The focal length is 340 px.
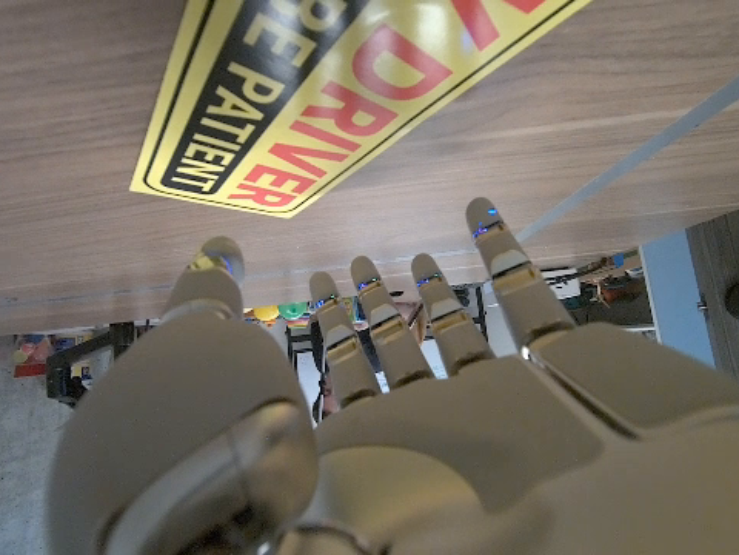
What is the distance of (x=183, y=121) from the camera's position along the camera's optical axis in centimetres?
14.1

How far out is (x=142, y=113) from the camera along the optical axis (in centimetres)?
13.3

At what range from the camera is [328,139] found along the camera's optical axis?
167 mm

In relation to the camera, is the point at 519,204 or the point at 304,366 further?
the point at 304,366

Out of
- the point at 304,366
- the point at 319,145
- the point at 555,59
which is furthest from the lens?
the point at 304,366

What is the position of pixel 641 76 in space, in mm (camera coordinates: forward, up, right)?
(159, 78, 115)

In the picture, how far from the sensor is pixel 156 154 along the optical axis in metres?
0.160

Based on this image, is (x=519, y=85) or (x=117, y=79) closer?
(x=117, y=79)

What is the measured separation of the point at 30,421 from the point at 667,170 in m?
1.597

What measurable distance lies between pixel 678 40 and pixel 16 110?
0.251 m

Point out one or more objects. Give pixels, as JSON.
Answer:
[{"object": "sticker", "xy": [314, 93]}]

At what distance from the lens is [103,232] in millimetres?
235

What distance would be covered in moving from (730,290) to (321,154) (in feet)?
3.480

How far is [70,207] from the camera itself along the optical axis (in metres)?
0.195

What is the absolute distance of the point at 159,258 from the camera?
0.307 metres

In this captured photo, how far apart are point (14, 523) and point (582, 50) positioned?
5.204 ft

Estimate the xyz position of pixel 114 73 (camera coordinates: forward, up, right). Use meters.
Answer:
(0.114, 0.065, -0.088)

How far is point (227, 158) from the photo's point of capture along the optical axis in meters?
0.170
